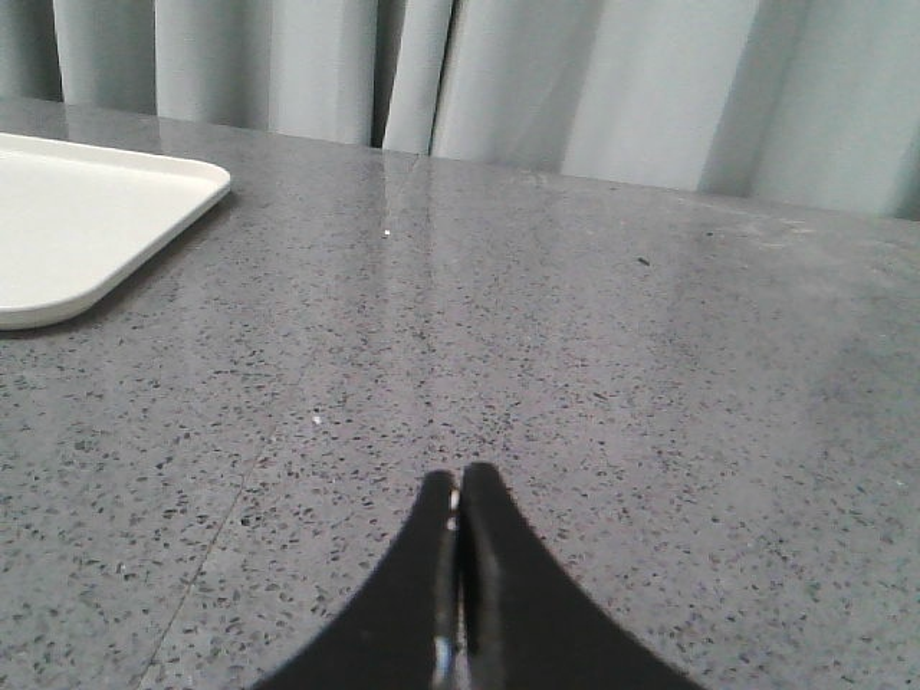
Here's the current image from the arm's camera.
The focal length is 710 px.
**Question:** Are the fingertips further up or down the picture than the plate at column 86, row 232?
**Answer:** down

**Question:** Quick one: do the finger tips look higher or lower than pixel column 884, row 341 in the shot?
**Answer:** lower

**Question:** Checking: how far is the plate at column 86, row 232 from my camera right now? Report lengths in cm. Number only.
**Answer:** 37.6

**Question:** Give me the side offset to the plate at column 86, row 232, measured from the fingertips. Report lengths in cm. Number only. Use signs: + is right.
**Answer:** -19.9

